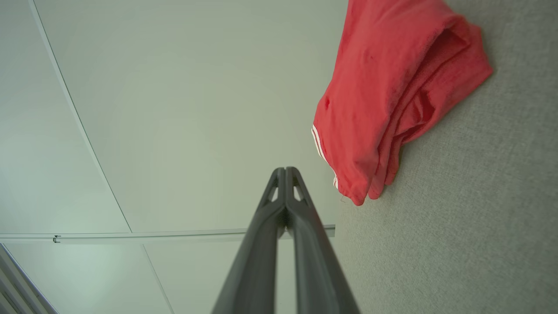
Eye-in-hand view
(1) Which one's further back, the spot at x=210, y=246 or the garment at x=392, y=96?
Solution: The spot at x=210, y=246
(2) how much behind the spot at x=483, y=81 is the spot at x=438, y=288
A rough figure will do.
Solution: 4 cm
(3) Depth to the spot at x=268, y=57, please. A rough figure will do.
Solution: 64 cm
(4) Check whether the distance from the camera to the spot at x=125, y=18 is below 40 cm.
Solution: No
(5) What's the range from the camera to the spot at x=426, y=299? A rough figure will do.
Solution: 18 cm
